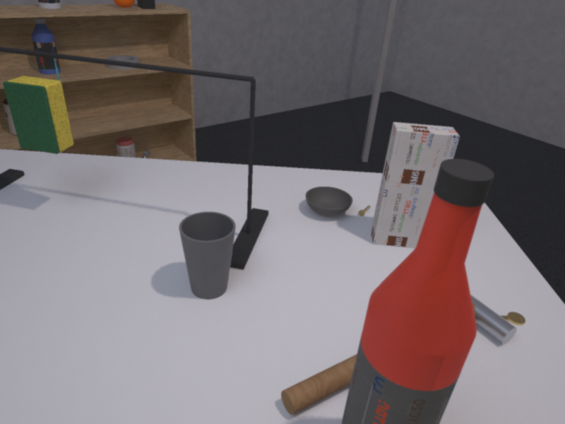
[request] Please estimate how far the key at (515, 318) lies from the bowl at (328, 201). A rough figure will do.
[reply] 36cm
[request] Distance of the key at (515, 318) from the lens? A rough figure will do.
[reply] 58cm
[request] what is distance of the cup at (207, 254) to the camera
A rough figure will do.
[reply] 53cm
